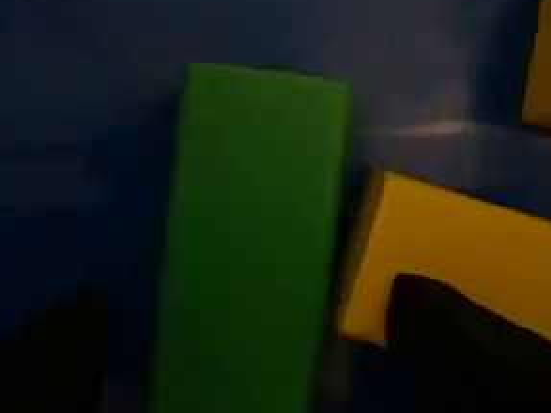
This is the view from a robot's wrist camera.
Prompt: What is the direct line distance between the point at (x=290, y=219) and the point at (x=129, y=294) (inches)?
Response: 1.4

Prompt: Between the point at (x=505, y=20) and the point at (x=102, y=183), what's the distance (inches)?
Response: 3.2

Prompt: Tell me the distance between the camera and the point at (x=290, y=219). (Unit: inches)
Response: 4.1

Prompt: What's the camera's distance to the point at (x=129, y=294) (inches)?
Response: 4.5

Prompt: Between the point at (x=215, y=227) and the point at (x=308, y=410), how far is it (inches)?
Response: 1.4

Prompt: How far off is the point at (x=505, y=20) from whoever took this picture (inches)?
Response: 4.7

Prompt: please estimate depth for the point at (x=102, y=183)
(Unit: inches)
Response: 4.4

